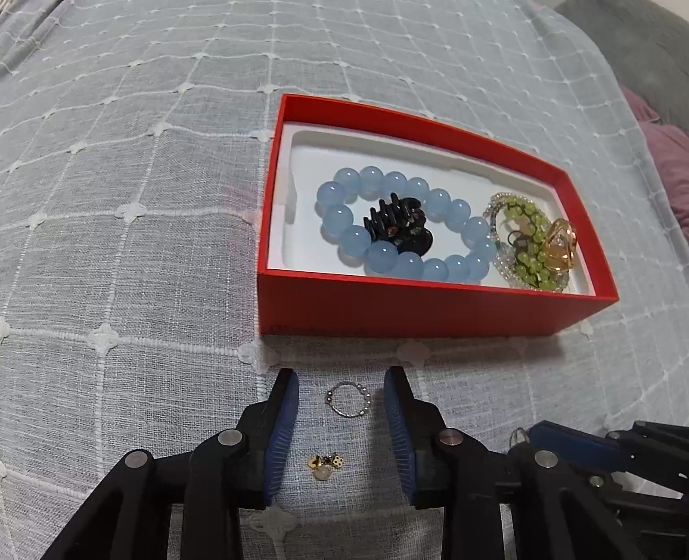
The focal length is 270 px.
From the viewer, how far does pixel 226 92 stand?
20.3 centimetres

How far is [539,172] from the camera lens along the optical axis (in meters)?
0.16

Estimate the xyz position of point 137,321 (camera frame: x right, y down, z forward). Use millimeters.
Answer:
(-91, 14, 117)

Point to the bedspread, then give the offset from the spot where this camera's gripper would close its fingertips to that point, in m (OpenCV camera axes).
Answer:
(128, 267), offset (-0.103, -0.045, -0.005)

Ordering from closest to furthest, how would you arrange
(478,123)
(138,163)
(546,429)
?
(546,429) → (138,163) → (478,123)

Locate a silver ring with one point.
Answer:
(347, 399)

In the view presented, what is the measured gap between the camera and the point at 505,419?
0.14 metres

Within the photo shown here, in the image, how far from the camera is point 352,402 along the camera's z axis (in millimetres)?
128

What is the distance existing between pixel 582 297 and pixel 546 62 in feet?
2.18

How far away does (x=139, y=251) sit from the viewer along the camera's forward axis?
0.13m

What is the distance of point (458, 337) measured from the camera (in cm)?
15.5

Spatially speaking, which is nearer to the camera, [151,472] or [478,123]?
[151,472]

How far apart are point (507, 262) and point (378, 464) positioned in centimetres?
10.9

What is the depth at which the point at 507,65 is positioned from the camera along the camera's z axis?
0.43 metres

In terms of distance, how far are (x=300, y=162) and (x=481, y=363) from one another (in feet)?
0.43

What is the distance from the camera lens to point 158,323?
12.0cm

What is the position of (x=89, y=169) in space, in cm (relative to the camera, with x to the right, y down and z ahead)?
(-16.7, -7.8, 14.5)

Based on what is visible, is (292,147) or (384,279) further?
(292,147)
